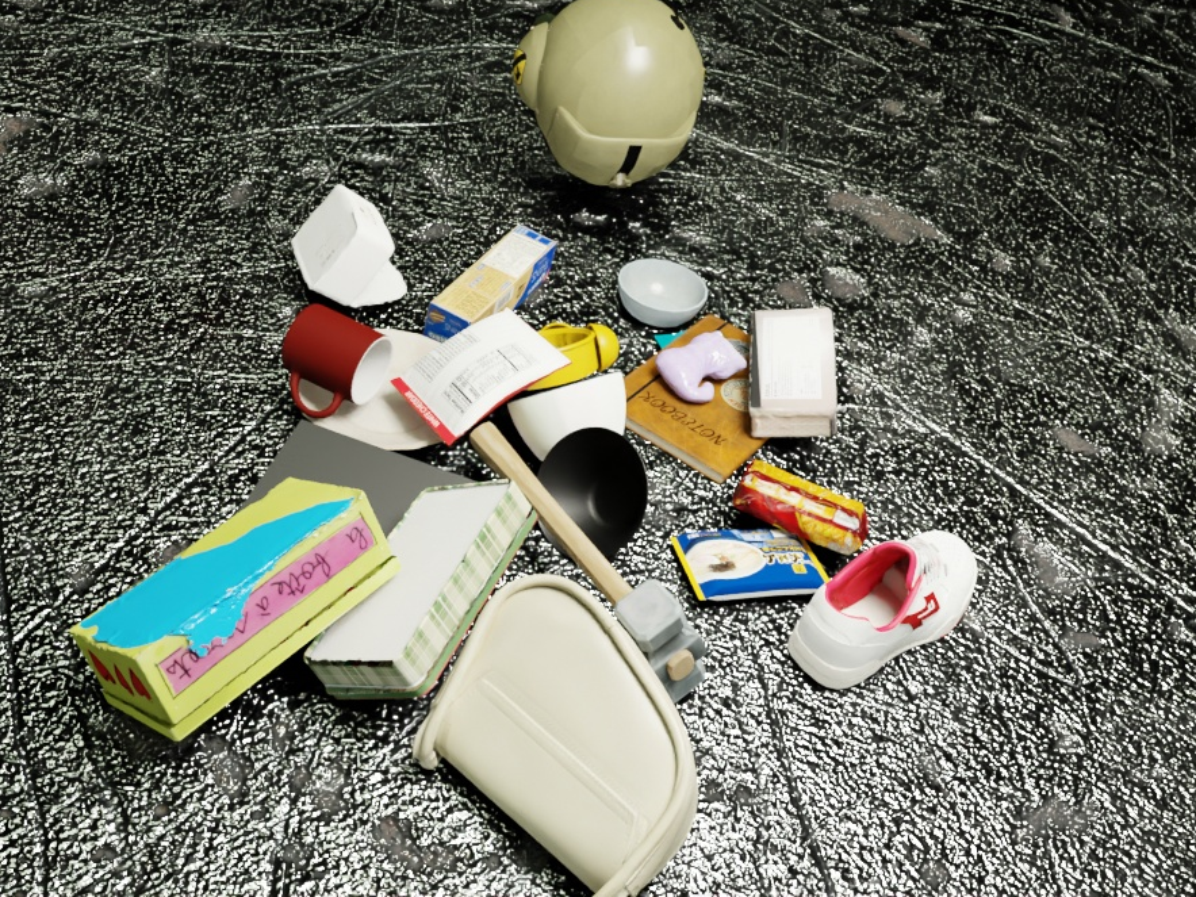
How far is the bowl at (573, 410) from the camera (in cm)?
121.9
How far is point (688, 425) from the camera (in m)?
1.362
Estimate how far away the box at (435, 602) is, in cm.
100.4
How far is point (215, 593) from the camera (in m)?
0.917
